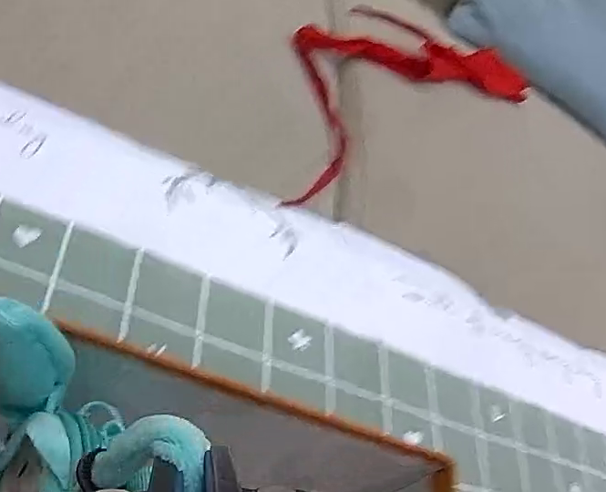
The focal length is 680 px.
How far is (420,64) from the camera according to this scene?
75.4cm

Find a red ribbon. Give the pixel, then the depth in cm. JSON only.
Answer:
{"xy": [417, 68], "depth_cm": 75.5}

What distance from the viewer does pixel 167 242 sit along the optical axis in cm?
42.4

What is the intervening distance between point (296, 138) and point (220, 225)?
0.168m

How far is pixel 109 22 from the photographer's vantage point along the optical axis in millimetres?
549

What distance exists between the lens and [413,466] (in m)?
0.276

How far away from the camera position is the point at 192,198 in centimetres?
46.4

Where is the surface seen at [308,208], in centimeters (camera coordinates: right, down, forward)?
(0.5, -3.1, 55.8)

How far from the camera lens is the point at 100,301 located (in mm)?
367

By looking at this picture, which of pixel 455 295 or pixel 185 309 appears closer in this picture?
pixel 185 309

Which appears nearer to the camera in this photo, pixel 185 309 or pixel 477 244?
pixel 185 309

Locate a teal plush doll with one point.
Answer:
(53, 423)

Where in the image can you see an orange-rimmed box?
[261, 390]

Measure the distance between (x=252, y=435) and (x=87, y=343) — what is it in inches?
3.07

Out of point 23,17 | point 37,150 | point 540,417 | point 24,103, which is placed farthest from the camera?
point 540,417

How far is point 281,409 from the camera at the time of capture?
0.249 m

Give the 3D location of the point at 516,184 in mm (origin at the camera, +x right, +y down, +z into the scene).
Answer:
(249, -73, 764)

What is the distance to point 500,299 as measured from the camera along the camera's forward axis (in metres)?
0.620

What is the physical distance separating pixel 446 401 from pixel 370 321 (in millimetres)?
81

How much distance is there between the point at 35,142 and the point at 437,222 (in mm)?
374
